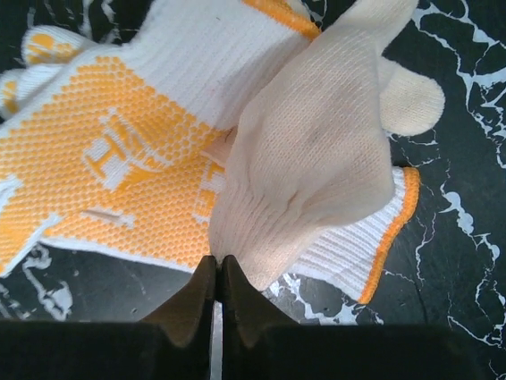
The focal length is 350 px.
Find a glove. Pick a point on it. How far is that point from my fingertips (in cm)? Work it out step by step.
Where the fingertips would meet: at (220, 264), depth ≈ 14.9 cm
Glove: at (128, 112), depth ≈ 17.3 cm
Ahead = object depth − fingertip depth = 17.3 − 14.9 = 2.4 cm
Right of the fingertips ≈ -4.6 cm
Down from the fingertips ≈ -7.2 cm
Total distance = √(ahead² + right² + down²) = √(2.4² + (-4.6)² + (-7.2)²) = 8.9 cm
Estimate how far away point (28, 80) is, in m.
0.180
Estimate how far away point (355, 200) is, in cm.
15.5
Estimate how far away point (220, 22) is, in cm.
14.0
